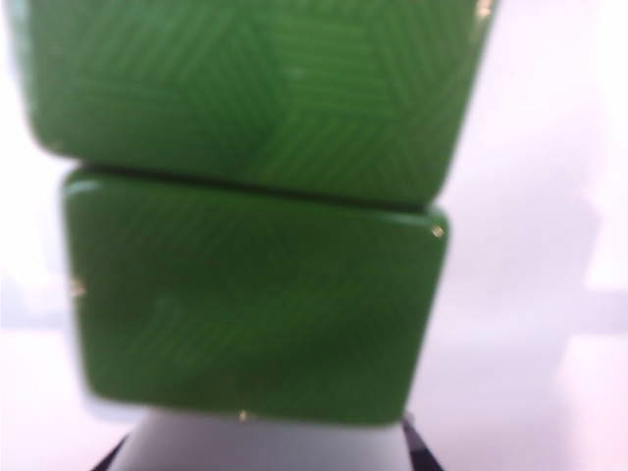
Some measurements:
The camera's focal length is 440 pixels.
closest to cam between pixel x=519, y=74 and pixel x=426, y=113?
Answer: pixel x=426, y=113
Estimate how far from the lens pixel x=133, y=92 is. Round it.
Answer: 0.04 metres
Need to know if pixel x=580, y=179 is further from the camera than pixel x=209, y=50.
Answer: yes
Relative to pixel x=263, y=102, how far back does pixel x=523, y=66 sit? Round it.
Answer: 0.04 metres
